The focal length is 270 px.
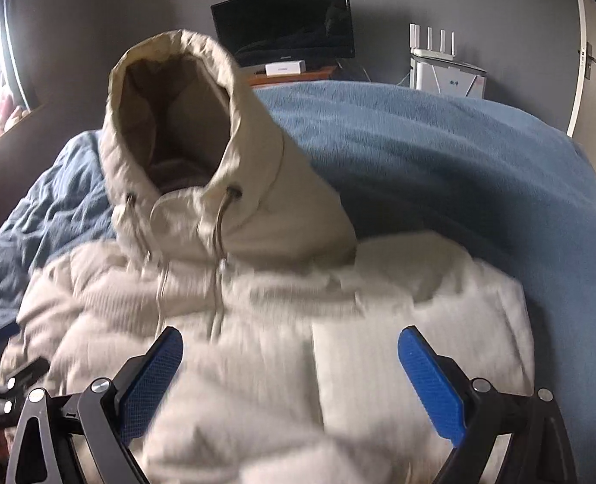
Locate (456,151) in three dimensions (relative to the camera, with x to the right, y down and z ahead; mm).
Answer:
(201, -118, 285)

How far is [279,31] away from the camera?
1.075 metres

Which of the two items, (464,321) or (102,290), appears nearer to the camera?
(464,321)

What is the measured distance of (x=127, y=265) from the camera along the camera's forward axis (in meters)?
0.256

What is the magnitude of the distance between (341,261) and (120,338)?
0.213 meters

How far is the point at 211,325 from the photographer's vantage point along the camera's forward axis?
20.6cm

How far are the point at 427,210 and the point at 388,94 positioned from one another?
270 millimetres

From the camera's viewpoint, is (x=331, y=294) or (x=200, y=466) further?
(x=331, y=294)

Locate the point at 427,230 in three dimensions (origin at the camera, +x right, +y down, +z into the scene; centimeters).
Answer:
(13.1, -1.3, 24.8)

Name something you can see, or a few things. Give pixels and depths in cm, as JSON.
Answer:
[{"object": "jacket", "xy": [275, 347], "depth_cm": 16.3}]

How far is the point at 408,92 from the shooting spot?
0.406 m

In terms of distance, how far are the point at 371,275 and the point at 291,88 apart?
1.390 feet

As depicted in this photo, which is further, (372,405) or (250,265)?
(250,265)

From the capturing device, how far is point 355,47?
1.145 meters

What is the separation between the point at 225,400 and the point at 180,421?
37 mm

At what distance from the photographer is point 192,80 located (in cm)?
24.9

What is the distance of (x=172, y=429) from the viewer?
127 mm

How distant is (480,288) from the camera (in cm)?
16.8
